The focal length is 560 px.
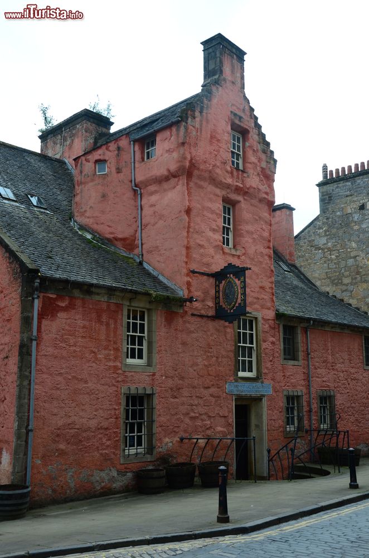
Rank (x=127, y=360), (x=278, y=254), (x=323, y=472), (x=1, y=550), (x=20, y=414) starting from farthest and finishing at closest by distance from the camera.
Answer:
(x=278, y=254) → (x=323, y=472) → (x=127, y=360) → (x=20, y=414) → (x=1, y=550)

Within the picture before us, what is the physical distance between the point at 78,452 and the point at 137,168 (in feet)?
29.4

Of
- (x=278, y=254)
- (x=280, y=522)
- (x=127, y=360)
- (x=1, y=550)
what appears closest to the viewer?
(x=1, y=550)

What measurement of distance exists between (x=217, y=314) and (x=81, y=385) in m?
4.84

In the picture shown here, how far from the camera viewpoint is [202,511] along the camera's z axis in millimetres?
10367

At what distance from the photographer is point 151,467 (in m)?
13.9

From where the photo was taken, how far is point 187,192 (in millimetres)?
16234

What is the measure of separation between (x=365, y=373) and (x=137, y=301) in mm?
12849

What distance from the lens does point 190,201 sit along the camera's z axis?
16.3 m

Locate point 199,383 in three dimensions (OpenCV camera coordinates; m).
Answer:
(0.40, 2.86, 15.45)

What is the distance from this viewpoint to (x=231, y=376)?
53.9ft

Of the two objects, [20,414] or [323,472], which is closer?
[20,414]

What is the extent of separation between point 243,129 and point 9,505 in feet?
43.5

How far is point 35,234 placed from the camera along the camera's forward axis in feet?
48.3

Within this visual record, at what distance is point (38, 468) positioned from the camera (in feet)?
38.5

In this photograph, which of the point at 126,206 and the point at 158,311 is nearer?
the point at 158,311

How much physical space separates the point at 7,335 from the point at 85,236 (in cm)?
548

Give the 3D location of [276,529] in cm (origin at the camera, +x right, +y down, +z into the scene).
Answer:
(146, 398, 895)

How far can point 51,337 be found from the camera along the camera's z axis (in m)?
12.4

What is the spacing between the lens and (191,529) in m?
8.80

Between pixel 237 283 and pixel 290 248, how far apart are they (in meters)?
11.8

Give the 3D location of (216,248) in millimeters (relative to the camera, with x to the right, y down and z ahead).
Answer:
(956, -923, 16812)

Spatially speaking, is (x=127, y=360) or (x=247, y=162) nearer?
(x=127, y=360)
